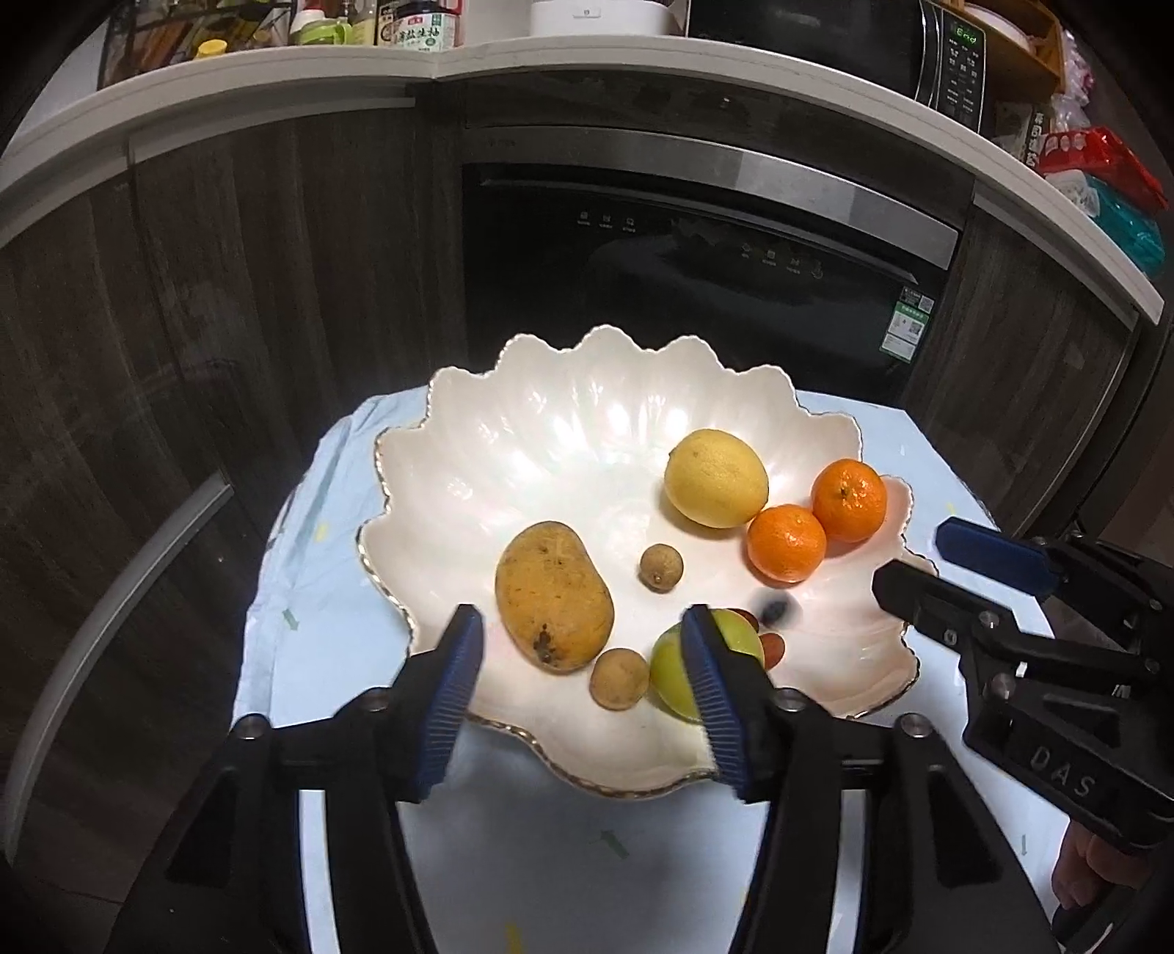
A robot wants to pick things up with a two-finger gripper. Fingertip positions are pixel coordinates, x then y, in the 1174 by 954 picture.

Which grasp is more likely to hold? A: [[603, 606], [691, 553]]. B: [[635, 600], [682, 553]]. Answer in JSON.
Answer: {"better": "B", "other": "blocked"}

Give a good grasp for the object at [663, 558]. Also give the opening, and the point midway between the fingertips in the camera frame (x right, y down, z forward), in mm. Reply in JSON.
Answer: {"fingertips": [[622, 570], [690, 577]], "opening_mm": 36, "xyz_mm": [39, 39, 229]}

